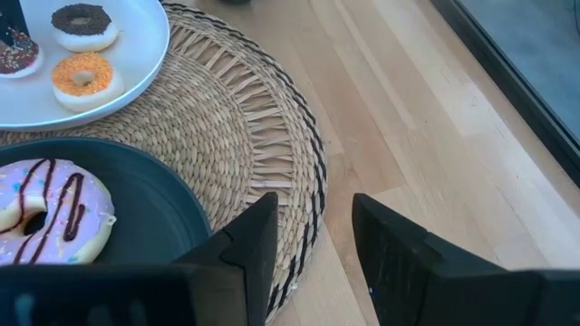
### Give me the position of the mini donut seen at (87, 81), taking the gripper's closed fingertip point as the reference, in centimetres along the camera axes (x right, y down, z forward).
[-17.2, -8.2, 12.2]

